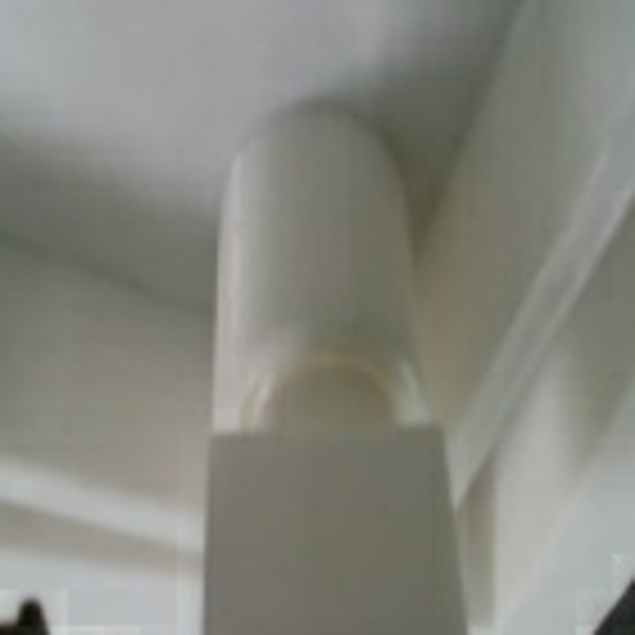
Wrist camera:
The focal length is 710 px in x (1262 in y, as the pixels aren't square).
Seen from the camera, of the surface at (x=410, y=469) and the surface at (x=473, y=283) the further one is the surface at (x=473, y=283).
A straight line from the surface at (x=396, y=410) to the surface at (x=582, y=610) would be 6 cm long.
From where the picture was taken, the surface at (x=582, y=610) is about 14 cm away.
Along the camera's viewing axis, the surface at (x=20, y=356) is 12 cm out.
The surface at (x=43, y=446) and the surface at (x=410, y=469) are 6 cm apart.
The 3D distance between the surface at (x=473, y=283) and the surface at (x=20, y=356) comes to 8 cm.
